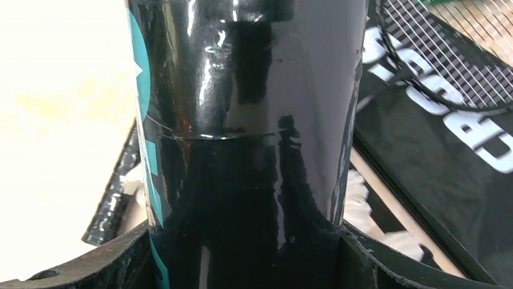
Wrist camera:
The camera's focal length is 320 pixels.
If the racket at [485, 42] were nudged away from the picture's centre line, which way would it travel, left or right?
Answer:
right
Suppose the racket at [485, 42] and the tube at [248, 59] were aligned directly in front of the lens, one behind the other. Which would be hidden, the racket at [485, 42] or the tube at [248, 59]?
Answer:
the racket
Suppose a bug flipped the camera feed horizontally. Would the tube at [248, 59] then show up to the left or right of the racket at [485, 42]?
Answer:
right
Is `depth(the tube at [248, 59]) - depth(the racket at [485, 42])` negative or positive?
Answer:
negative
